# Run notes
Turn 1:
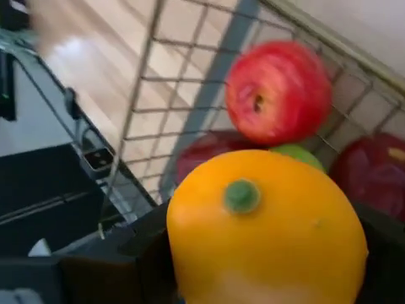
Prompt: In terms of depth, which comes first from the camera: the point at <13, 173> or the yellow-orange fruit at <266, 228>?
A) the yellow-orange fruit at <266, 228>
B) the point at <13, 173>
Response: A)

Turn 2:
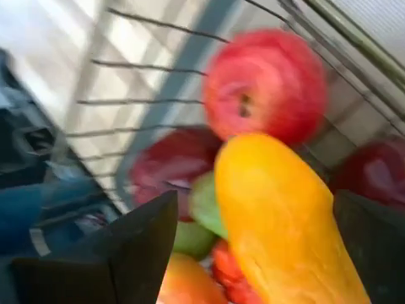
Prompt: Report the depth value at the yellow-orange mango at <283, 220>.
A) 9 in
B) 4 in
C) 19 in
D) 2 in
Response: B)

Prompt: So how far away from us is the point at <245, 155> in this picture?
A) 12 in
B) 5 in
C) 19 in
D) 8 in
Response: B)

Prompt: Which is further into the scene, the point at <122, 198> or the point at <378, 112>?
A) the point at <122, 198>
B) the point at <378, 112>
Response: A)

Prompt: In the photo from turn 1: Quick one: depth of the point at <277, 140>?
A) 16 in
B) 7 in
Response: B)

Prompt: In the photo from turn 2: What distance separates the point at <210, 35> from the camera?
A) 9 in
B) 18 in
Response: A)

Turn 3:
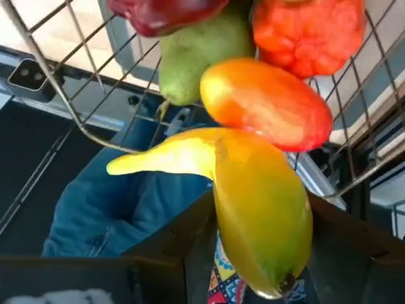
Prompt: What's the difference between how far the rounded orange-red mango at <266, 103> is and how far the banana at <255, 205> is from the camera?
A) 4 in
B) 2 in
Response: A)

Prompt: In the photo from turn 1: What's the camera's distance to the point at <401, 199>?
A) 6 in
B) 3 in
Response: A)

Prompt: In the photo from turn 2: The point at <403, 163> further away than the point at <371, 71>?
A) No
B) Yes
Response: A)

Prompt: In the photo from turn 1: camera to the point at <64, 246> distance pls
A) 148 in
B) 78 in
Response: B)

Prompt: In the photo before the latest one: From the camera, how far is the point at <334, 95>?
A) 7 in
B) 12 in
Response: A)

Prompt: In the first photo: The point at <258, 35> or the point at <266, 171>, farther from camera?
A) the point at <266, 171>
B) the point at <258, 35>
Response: B)

